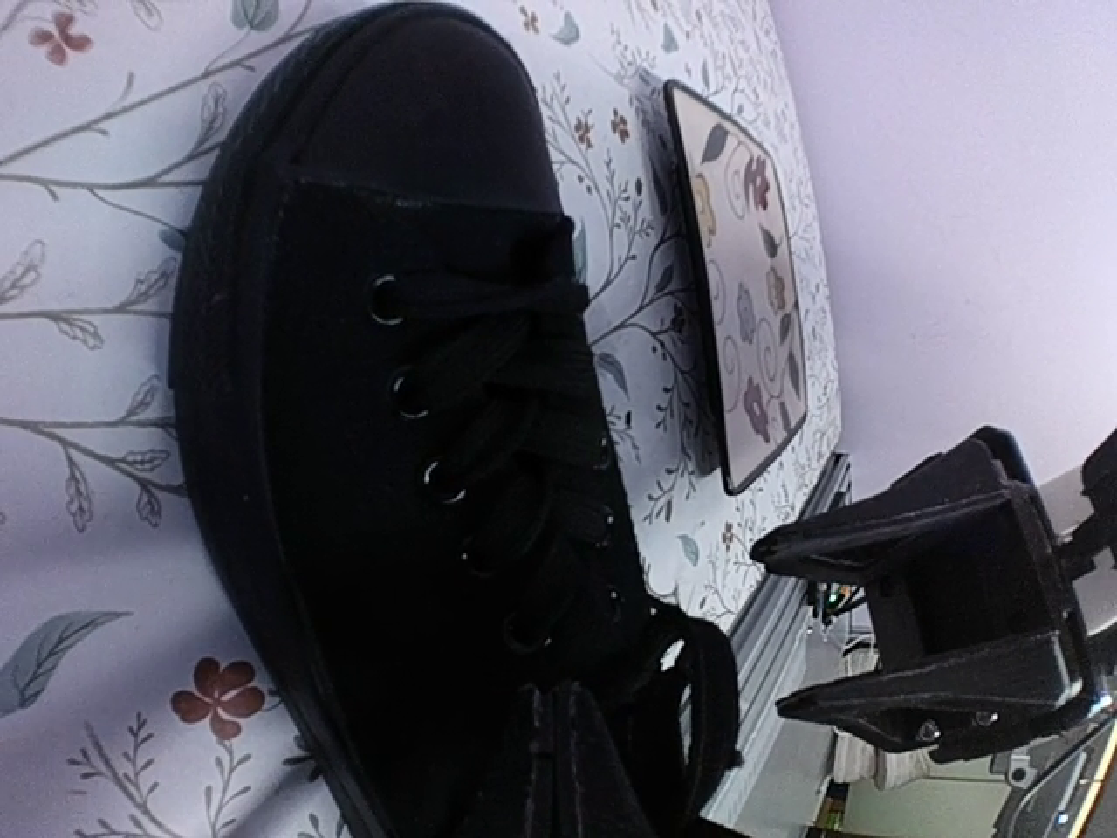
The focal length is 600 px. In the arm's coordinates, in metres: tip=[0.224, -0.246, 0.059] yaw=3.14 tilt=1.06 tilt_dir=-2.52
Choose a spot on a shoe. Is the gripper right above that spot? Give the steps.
Shoe: at (405, 484)
Spot straight below the gripper: (479, 690)
Offset right in the picture: about -0.014 m
Offset up in the picture: about 0.040 m
Picture right, in the arm's axes = (cos(yaw), sin(yaw)) = (cos(3.14), sin(3.14)) = (-1.000, 0.002)
Picture up, in the arm's axes = (-sin(yaw), cos(yaw)) = (-0.002, -1.000)
Move = offset right * picture right + offset up * picture up = -0.014 * (-1.000, 0.002) + 0.040 * (-0.002, -1.000) = (0.014, -0.040) m
Target = tip + move = (0.224, -0.246) + (0.014, -0.040) = (0.238, -0.286) m
Length of the move = sqrt(0.014^2 + (-0.040)^2) = 0.042 m
Lined up (within 0.02 m)? 0.042 >= 0.02, so no
